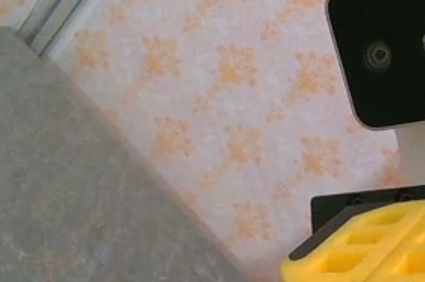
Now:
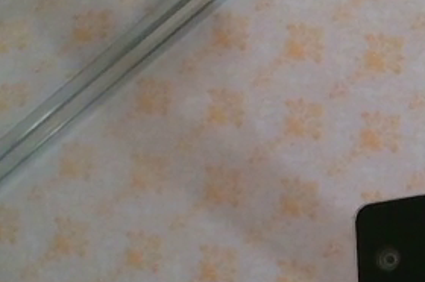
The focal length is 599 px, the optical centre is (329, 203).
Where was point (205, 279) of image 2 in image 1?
[306, 89]
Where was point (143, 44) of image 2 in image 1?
out of view
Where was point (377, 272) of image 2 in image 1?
moved
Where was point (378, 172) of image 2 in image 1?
out of view
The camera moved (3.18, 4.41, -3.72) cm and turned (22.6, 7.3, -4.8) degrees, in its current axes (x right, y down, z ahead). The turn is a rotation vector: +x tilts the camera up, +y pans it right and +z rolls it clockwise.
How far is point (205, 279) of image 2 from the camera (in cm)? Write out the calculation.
In image 1: (306, 89)
Lens distortion: small
With the camera's turn undone = (306, 89) rotated by (-22.6, -7.3, 4.8) degrees = (227, 324)
Parallax in y = 324 - 279 = 45 px
Pixels from centre = 324 - 203 = 121 px
Depth = (focal length * move down - pixels from centre * move ahead) / parallax = (599 * 4.41 - 121 * (-3.72)) / 45 = (2641.59 - (-450.12)) / 45 = 3091.71 / 45 = 68.7 cm
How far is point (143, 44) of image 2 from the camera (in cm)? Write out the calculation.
In image 1: out of view, so can't triangulate
Depth by eye ~ 71.2 cm
